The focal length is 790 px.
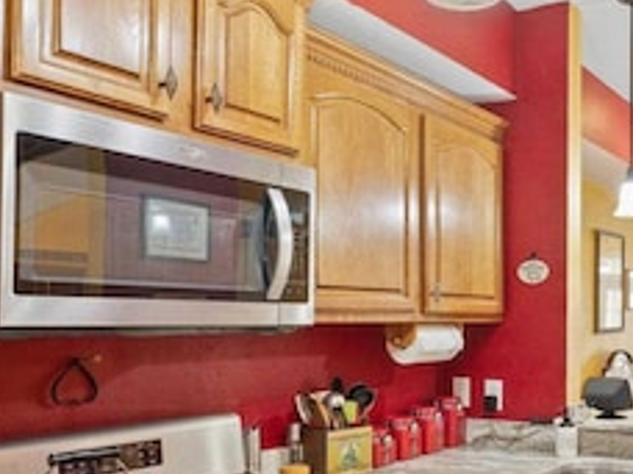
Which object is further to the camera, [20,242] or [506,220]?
[506,220]

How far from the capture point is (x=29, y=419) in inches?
81.2

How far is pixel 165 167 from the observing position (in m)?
1.87

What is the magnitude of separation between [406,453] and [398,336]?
1.39 ft

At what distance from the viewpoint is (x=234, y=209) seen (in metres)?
2.01

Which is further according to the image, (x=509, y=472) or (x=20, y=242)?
(x=509, y=472)

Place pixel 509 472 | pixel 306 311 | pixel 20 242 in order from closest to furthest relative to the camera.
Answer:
pixel 20 242 → pixel 306 311 → pixel 509 472

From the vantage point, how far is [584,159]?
171 inches

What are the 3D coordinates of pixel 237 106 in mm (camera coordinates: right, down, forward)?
(-163, -307, 2065)

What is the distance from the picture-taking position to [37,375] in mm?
2092

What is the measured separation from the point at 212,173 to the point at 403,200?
2.94ft

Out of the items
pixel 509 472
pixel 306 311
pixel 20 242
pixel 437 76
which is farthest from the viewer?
pixel 437 76

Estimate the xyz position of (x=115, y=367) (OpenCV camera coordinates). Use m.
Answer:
(-0.48, 0.34, 2.24)

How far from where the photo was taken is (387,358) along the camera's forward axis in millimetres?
3017

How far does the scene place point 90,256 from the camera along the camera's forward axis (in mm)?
1747

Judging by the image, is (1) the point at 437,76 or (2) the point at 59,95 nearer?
(2) the point at 59,95

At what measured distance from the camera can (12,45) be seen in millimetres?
1690

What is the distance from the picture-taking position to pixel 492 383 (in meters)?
3.11

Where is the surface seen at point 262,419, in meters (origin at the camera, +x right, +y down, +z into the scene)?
(-0.15, 0.58, 2.59)

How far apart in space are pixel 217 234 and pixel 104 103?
36cm

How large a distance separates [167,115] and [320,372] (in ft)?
3.87

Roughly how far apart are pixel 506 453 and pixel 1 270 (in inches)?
77.4

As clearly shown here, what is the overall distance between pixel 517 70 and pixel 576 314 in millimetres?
1017
